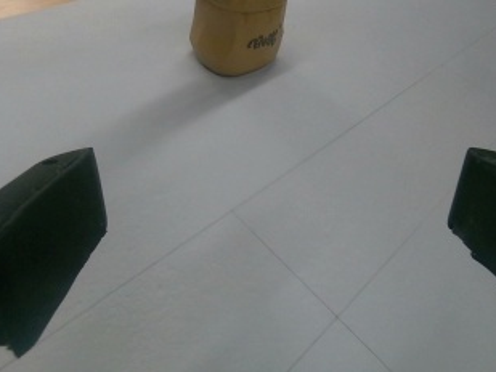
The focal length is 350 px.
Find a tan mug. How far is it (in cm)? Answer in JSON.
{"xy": [236, 28], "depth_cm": 27.9}
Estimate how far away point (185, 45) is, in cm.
33.8
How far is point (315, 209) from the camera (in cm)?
24.3
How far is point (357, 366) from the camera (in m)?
0.185
